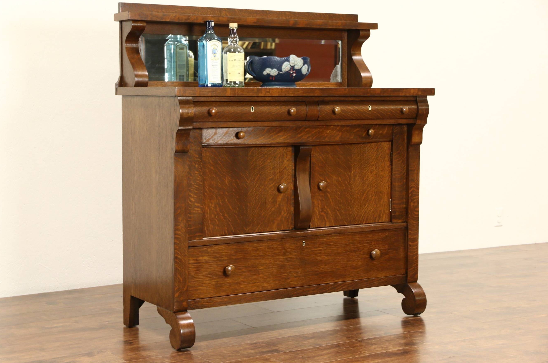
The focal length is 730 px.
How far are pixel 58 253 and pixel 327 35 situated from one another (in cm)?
163

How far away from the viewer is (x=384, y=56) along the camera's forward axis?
4.24m

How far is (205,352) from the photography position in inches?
102

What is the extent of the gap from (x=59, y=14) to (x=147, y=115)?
1010 millimetres

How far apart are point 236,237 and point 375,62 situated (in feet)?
6.30

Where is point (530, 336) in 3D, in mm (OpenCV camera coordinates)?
(975, 589, 2762)

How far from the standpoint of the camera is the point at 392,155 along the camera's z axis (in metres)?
3.02

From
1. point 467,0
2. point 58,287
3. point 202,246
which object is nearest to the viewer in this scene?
point 202,246

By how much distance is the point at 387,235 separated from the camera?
3038 millimetres

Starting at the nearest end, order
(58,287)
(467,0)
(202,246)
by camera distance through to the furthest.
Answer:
(202,246) → (58,287) → (467,0)

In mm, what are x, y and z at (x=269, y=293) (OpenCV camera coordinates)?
(-16, 424, 2765)

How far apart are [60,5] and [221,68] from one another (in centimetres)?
102

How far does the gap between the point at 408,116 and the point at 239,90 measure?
80 centimetres

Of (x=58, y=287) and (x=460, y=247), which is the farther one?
(x=460, y=247)

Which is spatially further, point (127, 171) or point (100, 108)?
point (100, 108)

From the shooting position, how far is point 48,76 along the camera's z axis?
339 cm

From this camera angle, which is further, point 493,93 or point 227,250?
point 493,93

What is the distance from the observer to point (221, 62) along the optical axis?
2.83 m

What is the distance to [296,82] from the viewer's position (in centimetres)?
312

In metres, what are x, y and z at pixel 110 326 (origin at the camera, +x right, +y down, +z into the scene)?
(-0.65, 0.58, 2.90)

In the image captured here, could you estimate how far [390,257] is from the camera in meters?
3.05

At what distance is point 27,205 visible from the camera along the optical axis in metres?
3.39

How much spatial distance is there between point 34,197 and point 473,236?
107 inches
